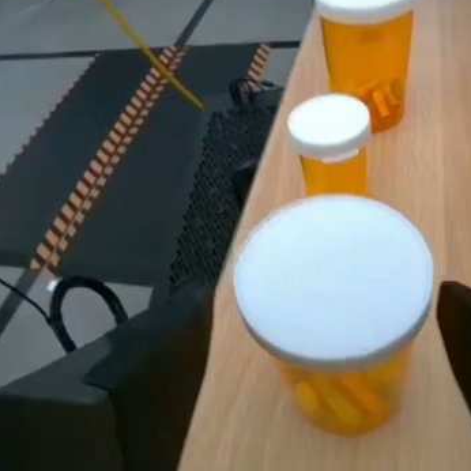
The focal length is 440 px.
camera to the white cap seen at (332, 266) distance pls Looks like 9.6 centimeters.
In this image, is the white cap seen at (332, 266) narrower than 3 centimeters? Nope.
